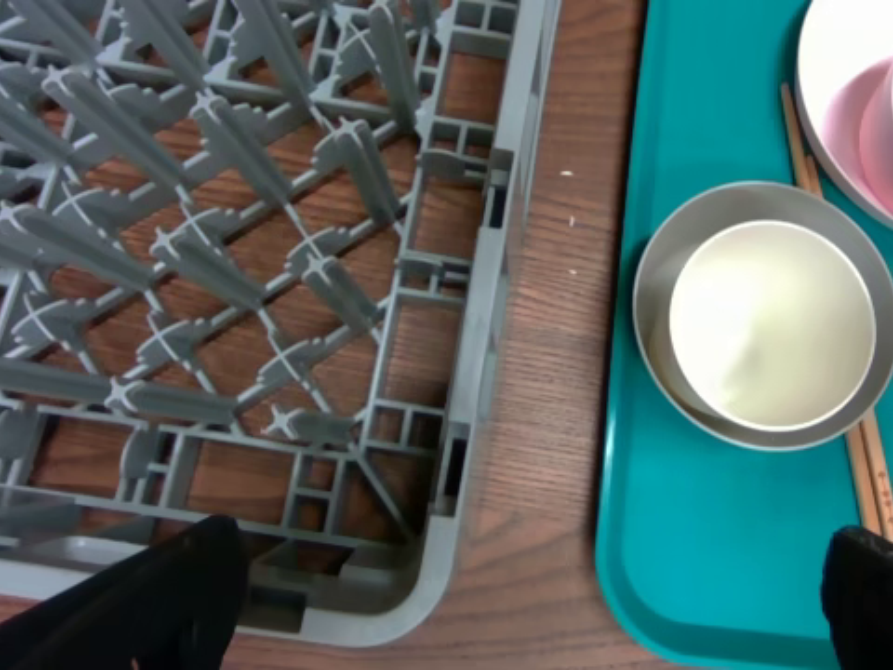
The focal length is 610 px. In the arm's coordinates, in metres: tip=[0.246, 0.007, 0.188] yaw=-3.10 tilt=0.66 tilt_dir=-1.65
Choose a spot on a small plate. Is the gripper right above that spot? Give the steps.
Small plate: at (856, 30)
Where the gripper would land: (498, 490)
Gap right in the image ≈ 0.196 m
Gap up in the image ≈ 0.252 m
Image right, in the arm's axes = (cos(yaw), sin(yaw)) = (cos(-3.10), sin(-3.10)) = (-0.999, -0.042)
Image up, in the arm's axes = (-sin(yaw), cos(yaw)) = (0.042, -0.999)
Move = gap right * image right + gap up * image up = 0.196 * (-0.999, -0.042) + 0.252 * (0.042, -0.999) = (-0.185, -0.260) m
Goal = tip + move = (0.246, 0.007) + (-0.185, -0.260) = (0.061, -0.253) m
Distance to move = sqrt((-0.185)^2 + (-0.260)^2) = 0.319 m
Lined up (within 0.02 m)? 0.319 >= 0.02, so no
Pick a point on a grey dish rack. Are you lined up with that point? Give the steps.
Grey dish rack: at (99, 58)
Where the gripper would land: (498, 490)
Gap right in the image ≈ -0.198 m
Gap up in the image ≈ 0.202 m
Image right, in the arm's axes = (cos(yaw), sin(yaw)) = (cos(-3.10), sin(-3.10)) = (-0.999, -0.042)
Image up, in the arm's axes = (-sin(yaw), cos(yaw)) = (0.042, -0.999)
Move = gap right * image right + gap up * image up = -0.198 * (-0.999, -0.042) + 0.202 * (0.042, -0.999) = (0.206, -0.193) m
Goal = tip + move = (0.246, 0.007) + (0.206, -0.193) = (0.452, -0.186) m
Distance to move = sqrt(0.206^2 + (-0.193)^2) = 0.282 m
Lined up (within 0.02 m)? 0.282 >= 0.02, so no
